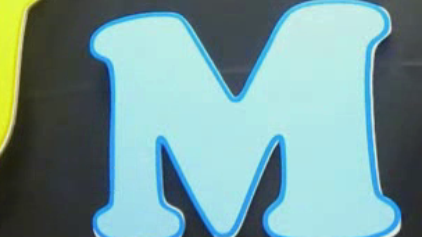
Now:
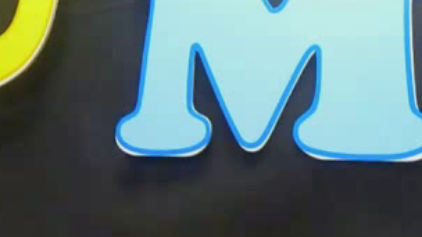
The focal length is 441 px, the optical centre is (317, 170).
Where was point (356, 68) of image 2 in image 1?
[319, 156]
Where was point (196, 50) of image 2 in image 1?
[161, 143]
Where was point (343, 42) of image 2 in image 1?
[306, 130]
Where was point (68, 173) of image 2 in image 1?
out of view
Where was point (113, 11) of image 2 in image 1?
[75, 96]
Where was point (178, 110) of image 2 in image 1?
[150, 203]
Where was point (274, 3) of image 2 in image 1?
[234, 91]
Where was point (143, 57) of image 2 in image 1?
[110, 149]
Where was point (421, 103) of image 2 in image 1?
[384, 186]
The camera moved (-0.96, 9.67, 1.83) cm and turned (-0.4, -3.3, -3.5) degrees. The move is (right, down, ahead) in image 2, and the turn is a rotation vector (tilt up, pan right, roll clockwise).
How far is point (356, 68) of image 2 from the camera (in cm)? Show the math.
Match in image 1: (319, 156)
Lens distortion: too large to triangulate
Estimated depth ≈ 43.0 cm
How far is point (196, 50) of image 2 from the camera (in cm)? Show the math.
Match in image 1: (161, 143)
Lens distortion: too large to triangulate
Estimated depth ≈ 43.9 cm
